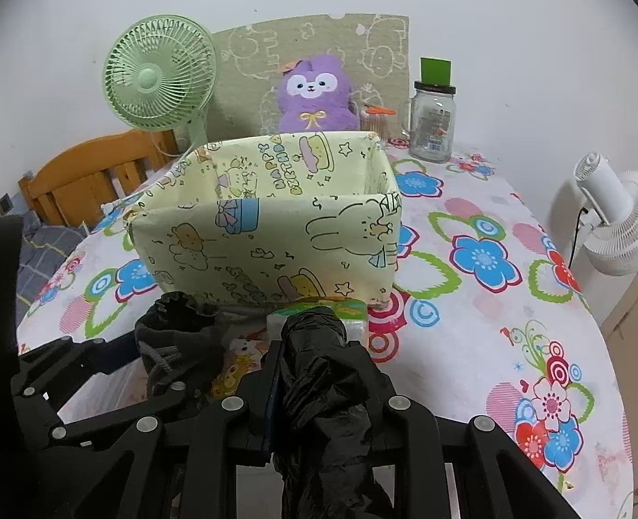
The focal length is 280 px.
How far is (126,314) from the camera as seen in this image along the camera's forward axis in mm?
231

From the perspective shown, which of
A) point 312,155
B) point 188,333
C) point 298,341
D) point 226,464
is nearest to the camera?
point 226,464

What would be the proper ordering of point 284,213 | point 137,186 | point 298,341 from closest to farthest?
point 298,341 → point 284,213 → point 137,186

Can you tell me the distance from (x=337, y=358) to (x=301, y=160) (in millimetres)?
244

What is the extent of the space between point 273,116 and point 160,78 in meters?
0.290

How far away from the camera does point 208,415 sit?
0.065 m

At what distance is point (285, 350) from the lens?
0.108 metres

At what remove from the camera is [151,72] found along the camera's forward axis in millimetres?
308

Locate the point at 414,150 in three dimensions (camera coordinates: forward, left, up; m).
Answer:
(0.458, -0.170, 0.197)

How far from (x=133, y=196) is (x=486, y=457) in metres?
0.608

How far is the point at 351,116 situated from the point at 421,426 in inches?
19.93

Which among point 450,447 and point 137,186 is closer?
point 450,447

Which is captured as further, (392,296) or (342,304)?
(392,296)

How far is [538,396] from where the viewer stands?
0.459 feet

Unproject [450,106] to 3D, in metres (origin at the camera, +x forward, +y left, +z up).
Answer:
(0.383, -0.217, 0.259)

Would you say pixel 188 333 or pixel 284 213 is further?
pixel 284 213

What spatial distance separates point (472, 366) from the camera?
0.558 ft

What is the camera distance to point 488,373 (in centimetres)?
16.3

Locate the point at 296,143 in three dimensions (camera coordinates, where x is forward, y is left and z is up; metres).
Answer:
(0.278, 0.023, 0.122)

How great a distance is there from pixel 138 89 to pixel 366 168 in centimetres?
38.5

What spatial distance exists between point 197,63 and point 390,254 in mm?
412

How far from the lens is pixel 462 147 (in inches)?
20.47

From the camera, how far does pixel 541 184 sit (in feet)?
1.782
